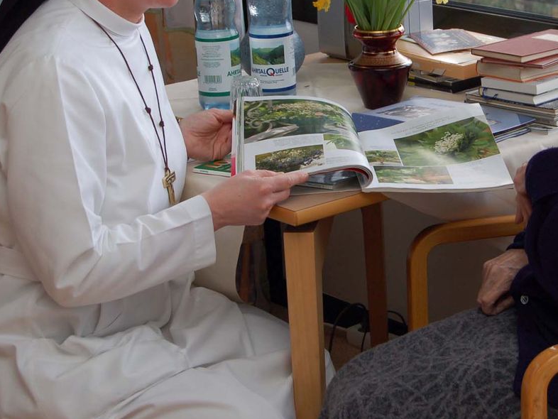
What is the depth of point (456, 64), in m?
2.188
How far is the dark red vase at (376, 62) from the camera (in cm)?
201.2
